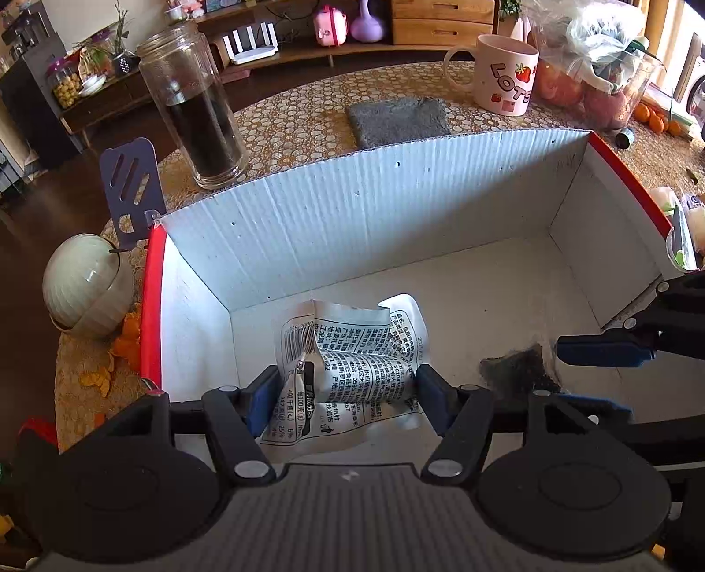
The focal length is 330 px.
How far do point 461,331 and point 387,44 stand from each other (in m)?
1.580

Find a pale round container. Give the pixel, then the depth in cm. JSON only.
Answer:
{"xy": [86, 286], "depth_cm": 19.2}

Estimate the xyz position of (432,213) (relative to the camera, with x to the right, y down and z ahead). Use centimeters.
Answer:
(5.2, -5.0, 19.8)

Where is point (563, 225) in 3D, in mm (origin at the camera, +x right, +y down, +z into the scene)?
(171, -54, 219)

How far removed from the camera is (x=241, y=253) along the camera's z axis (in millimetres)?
187

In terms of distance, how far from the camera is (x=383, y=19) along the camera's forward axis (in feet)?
3.768

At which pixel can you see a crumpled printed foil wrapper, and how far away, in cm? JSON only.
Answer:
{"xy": [352, 352], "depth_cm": 13.1}

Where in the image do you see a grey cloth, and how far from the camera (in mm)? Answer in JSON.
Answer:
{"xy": [396, 121], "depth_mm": 327}

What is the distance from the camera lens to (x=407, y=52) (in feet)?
4.357

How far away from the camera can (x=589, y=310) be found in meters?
0.205

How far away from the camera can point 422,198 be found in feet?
0.611

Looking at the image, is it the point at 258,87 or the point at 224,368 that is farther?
the point at 258,87

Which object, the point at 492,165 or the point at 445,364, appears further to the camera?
the point at 445,364

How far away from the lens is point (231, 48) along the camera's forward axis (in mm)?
1255

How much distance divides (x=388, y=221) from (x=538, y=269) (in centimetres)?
13.1

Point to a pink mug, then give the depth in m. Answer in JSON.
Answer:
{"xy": [506, 75], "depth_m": 0.291}

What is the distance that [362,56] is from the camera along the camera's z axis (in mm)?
1414

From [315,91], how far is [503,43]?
0.269 metres

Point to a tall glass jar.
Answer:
[194,110]

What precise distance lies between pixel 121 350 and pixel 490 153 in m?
0.300

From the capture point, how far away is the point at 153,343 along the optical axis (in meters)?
0.117

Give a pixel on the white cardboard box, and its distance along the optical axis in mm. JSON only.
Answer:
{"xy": [396, 211], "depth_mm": 191}

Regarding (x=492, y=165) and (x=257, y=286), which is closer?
(x=492, y=165)
